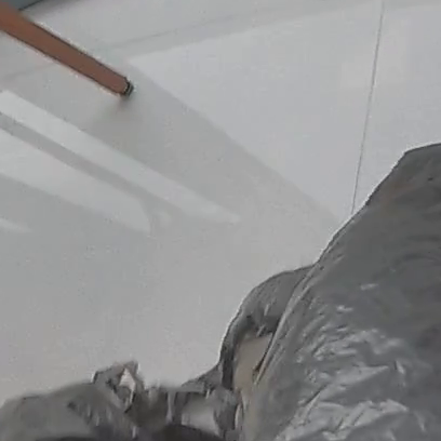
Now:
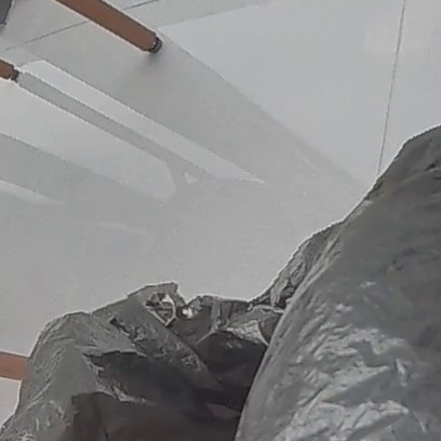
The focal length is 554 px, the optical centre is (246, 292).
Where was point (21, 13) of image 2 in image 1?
out of view
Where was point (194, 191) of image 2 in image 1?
[166, 235]
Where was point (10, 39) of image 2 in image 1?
out of view
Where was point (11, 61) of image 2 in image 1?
out of view
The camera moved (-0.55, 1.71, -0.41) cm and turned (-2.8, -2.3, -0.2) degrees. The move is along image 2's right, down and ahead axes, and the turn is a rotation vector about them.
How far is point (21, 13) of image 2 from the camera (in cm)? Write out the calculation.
Match in image 1: out of view, so can't triangulate
Estimated depth ~ 87.8 cm
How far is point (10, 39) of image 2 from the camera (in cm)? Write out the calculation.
Match in image 1: out of view, so can't triangulate
Estimated depth ~ 87.9 cm
